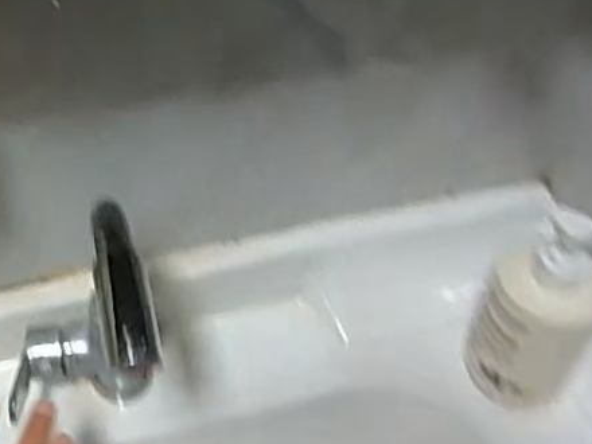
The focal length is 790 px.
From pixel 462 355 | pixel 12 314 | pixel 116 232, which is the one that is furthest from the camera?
pixel 462 355

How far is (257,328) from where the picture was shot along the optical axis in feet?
2.366

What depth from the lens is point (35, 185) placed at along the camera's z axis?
0.586 metres

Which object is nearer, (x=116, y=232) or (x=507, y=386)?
(x=116, y=232)

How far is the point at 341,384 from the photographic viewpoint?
73.0 centimetres

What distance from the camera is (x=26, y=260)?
0.634 meters

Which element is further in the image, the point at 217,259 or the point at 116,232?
the point at 217,259

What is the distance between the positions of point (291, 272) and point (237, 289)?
0.051 m

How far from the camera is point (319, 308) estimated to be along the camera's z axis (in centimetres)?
73.0

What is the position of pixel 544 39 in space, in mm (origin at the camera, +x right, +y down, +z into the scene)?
(197, -152, 678)

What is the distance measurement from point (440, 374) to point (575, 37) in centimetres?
29.7

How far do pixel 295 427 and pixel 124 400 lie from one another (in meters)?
0.150

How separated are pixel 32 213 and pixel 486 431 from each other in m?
0.404

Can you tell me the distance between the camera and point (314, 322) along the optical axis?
73.0 centimetres

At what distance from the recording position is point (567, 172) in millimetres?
717

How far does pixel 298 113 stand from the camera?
2.260 feet

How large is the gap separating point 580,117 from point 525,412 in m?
0.241

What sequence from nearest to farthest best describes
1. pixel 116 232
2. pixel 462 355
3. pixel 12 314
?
pixel 116 232, pixel 12 314, pixel 462 355

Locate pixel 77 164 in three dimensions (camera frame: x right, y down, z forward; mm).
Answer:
(-167, -43, 586)

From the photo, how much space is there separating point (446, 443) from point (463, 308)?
109mm

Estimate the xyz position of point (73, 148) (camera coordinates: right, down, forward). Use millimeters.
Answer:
(-168, -55, 576)

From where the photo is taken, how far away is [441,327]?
0.727 meters

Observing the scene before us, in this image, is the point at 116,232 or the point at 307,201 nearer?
the point at 116,232
